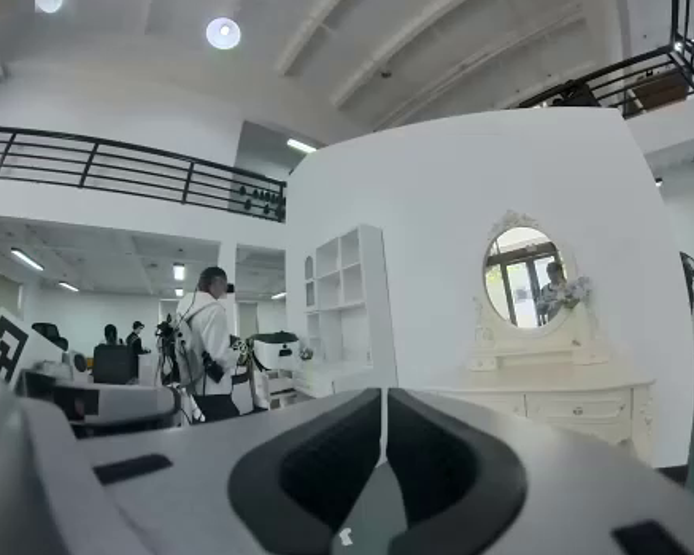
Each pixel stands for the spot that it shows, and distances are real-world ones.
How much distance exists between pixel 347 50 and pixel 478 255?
5190 mm

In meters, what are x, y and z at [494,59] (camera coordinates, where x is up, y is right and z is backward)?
(4.505, 2.864, -3.260)

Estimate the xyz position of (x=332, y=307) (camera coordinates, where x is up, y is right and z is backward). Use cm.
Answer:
(-27.3, -13.1, -217.3)

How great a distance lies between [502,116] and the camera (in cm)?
118.4

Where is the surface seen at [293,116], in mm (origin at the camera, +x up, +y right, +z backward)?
(3383, -1236, -4537)

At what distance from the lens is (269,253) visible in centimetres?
391.5

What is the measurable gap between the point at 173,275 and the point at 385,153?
14.663ft

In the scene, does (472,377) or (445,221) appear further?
(445,221)

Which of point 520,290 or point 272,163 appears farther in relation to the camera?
point 272,163

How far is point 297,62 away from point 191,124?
261.7 centimetres

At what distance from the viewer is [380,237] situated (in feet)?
6.68

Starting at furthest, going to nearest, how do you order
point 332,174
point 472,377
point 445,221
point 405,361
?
point 332,174 → point 405,361 → point 445,221 → point 472,377

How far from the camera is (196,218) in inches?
124.68

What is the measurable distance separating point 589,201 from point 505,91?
517.6cm

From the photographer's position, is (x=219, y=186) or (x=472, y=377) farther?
(x=219, y=186)

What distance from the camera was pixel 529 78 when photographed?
3.29 metres

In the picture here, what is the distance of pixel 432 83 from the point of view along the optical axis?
4.15 meters

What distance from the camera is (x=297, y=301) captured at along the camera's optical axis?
328.5 centimetres

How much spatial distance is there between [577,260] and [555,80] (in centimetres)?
547.9

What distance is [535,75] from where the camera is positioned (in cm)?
316.2

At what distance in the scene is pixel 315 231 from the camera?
10.005 ft

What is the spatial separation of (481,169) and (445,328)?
109.3 cm

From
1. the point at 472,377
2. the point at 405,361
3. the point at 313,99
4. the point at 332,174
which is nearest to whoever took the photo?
the point at 472,377
